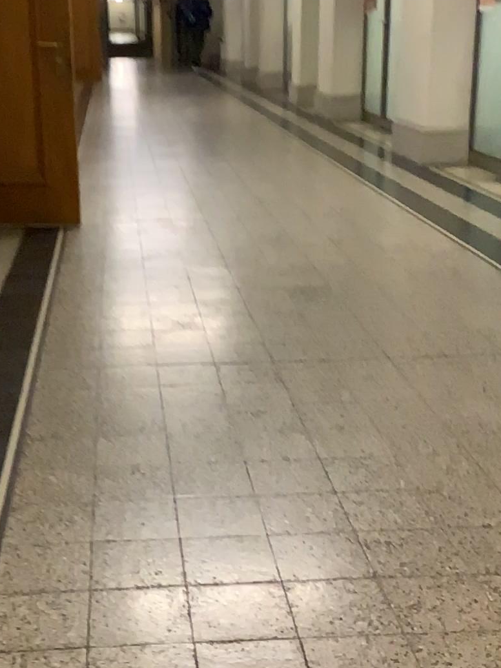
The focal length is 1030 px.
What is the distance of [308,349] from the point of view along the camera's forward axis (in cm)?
354

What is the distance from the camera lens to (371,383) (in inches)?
127

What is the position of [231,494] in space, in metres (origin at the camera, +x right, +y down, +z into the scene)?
(-0.05, 0.39, 2.53)

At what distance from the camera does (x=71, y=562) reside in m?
2.21

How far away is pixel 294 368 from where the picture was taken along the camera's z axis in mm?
3359

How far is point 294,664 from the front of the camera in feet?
6.17

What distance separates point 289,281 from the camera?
4.32 m

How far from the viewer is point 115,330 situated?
3.73 metres

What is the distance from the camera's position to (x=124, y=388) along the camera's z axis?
3.20 m

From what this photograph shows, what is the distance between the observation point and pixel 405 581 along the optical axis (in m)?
2.16
